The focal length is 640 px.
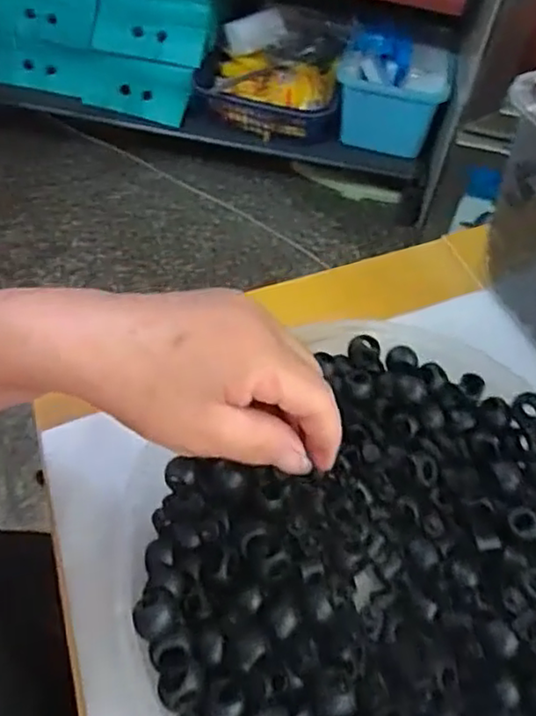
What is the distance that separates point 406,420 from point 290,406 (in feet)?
0.344

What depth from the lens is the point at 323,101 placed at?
1059 millimetres

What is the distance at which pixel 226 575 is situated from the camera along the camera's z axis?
303mm

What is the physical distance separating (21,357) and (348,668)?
181mm

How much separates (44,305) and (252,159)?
3.691 ft

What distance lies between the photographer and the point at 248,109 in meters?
1.057

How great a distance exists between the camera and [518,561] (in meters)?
0.325

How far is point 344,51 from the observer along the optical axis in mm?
1071

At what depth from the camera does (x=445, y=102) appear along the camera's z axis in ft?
3.405

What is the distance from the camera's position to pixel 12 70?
3.933 feet

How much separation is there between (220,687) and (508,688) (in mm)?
116

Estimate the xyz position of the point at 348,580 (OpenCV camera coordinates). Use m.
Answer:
(0.037, 0.096, 0.320)

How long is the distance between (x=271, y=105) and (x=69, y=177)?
49.5 centimetres

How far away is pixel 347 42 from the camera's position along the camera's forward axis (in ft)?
3.487

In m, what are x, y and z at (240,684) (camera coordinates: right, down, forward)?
(-0.011, 0.121, 0.282)

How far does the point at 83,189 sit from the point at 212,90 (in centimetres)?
39.0

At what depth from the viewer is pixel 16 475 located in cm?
96.8

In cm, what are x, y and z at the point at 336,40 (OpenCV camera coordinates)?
(12.4, -57.7, 105.4)
